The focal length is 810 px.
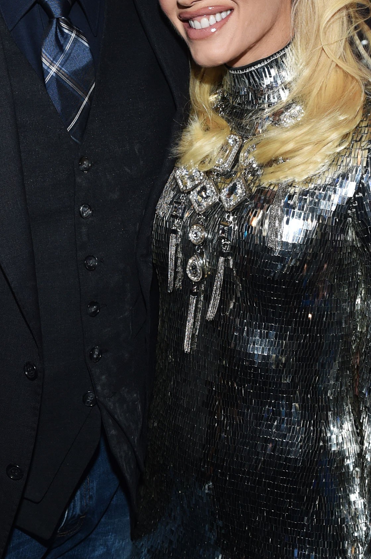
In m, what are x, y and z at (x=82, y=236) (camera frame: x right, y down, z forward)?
(-0.18, -0.08, 1.42)

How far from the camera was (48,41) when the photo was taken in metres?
1.43

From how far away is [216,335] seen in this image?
4.82ft

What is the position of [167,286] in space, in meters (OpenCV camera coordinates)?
(-0.03, 0.01, 1.53)

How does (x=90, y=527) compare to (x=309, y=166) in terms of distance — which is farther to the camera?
(x=90, y=527)

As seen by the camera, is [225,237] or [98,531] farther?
[98,531]

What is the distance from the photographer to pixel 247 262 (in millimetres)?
1397

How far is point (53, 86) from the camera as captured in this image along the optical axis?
55.8 inches

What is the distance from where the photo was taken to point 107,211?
146 centimetres

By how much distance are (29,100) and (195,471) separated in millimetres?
735

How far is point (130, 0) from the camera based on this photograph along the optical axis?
1.62m

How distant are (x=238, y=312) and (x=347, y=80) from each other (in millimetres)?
463

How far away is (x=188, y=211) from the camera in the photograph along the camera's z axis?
149 centimetres

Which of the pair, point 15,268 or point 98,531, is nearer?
point 15,268

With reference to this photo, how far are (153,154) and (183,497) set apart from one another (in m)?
0.65

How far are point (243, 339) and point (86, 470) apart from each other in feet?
1.29

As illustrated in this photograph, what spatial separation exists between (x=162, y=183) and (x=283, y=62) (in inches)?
12.8

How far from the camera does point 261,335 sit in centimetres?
143

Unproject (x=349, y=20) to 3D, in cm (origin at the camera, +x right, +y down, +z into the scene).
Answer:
(31, -49, 153)

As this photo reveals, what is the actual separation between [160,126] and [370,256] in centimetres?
50

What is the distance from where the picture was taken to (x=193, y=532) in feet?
5.18
